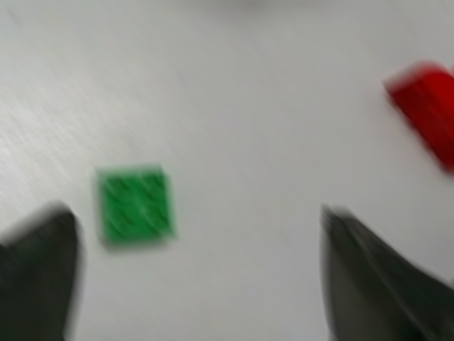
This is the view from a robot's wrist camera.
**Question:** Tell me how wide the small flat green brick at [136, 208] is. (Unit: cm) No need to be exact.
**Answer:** approx. 3 cm

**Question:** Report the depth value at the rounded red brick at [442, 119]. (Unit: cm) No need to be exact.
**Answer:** approx. 37 cm

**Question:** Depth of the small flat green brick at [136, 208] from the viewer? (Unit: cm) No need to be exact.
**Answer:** approx. 31 cm

